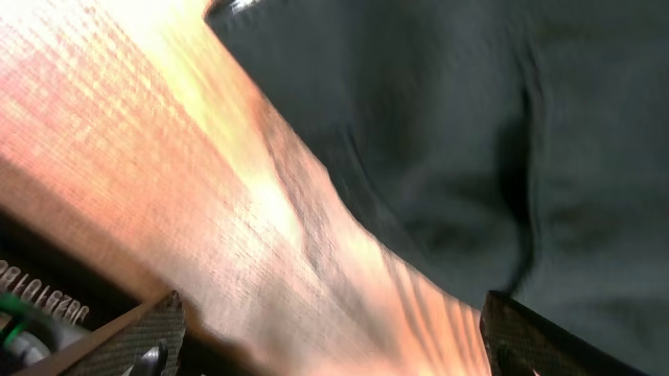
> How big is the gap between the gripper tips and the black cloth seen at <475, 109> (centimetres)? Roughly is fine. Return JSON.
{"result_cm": 8}
